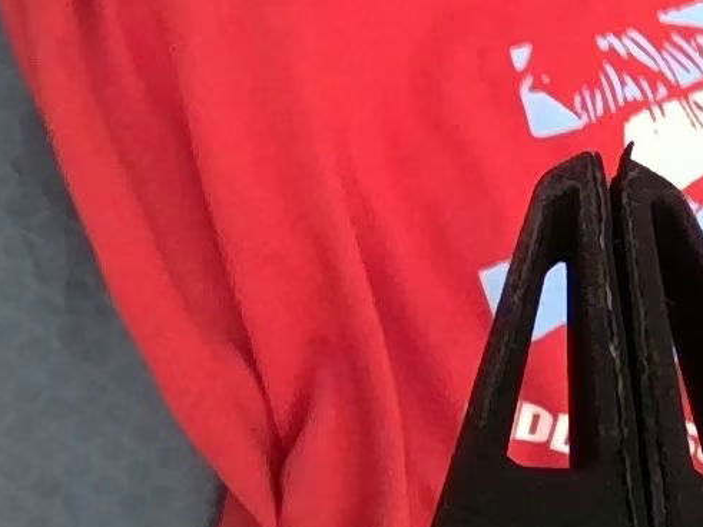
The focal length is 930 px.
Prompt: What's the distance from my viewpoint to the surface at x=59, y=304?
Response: 21.9 centimeters

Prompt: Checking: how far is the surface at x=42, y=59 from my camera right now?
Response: 20.1 centimeters

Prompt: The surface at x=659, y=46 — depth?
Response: 25.2 centimeters

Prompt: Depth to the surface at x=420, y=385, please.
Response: 23.9 centimeters

